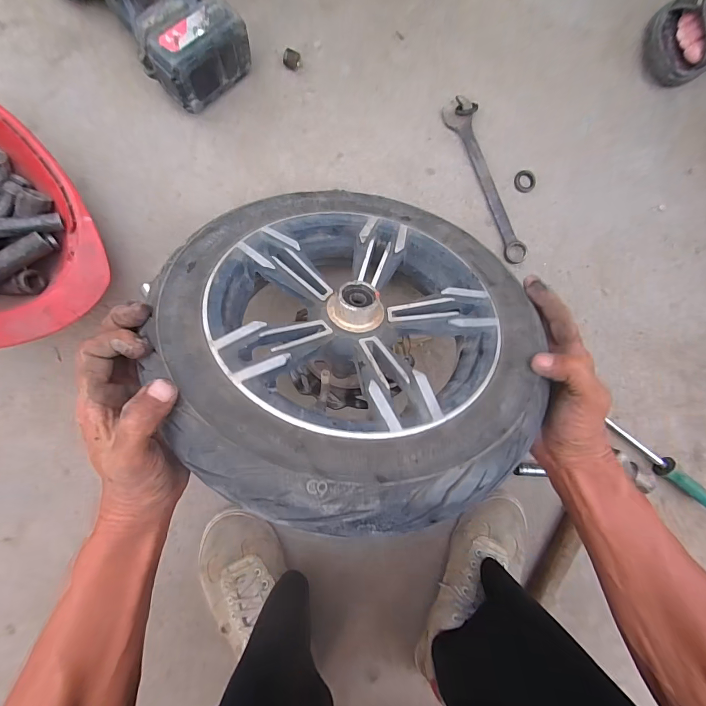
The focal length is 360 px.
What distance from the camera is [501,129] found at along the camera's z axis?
527mm

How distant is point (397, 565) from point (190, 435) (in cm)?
39.8

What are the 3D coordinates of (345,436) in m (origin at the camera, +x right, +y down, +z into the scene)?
(-0.006, 0.061, 0.265)

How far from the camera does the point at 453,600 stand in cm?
46.5

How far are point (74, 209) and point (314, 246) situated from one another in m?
0.28

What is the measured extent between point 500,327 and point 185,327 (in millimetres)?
285

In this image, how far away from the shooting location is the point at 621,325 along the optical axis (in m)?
0.56

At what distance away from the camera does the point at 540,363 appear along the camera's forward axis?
12.27 inches

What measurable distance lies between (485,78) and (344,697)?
2.954 feet

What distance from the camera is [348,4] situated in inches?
19.93

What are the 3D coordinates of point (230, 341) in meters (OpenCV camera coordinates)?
(-0.101, -0.009, 0.301)

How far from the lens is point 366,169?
50.9cm

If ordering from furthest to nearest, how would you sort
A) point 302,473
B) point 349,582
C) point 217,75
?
point 349,582 > point 217,75 > point 302,473

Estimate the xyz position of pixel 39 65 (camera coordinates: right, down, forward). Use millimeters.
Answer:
(-398, -365, 463)

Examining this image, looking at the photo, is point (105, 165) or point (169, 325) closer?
point (169, 325)

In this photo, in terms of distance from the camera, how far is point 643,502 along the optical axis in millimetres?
300

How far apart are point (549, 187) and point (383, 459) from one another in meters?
0.50

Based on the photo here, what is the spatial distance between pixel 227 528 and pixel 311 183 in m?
0.47

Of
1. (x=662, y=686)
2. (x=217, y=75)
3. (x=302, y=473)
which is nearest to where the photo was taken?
(x=302, y=473)

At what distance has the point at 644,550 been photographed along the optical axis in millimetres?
289

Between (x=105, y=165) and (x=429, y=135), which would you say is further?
(x=429, y=135)

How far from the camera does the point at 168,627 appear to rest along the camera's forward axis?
0.48 meters

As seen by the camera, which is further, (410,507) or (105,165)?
(105,165)
